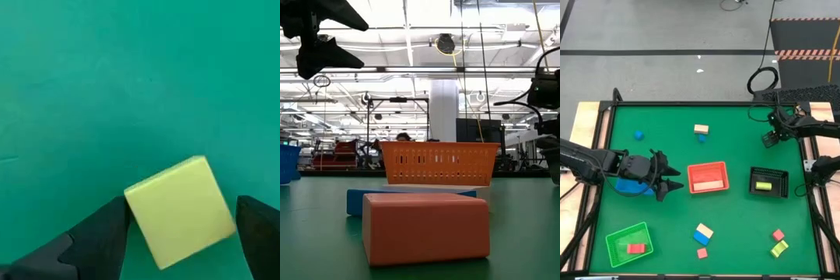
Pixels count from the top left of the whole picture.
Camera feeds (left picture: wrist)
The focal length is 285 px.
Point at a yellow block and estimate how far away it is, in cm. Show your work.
Pixel: (180, 211)
Opposite edges: (162, 170), (199, 251)
Size in pixels = sqrt((199 - 162)^2 + (251 - 170)^2) = 89 px
Physical size ≈ 3.0 cm
Depth = focal length * physical size / size in pixels = 285 * 3.0 / 89 = 9.6 cm
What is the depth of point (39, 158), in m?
0.100
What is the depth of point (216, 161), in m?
0.108
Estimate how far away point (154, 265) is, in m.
0.107
